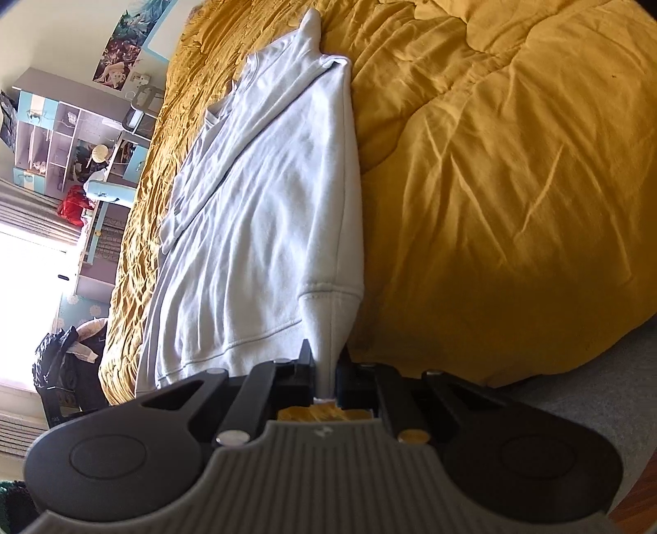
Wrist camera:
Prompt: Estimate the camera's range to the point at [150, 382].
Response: Depth: 15.8 inches.

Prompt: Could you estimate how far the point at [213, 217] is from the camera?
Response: Roughly 14.5 inches.

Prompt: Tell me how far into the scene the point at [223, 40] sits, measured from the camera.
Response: I'd say 42.1 inches.

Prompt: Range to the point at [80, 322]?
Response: Estimated at 81.0 inches.

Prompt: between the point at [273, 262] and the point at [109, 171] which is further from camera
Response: The point at [109, 171] is deeper.

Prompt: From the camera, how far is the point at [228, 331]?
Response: The depth is 9.0 inches.

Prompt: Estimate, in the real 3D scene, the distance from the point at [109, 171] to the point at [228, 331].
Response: ~94.3 inches

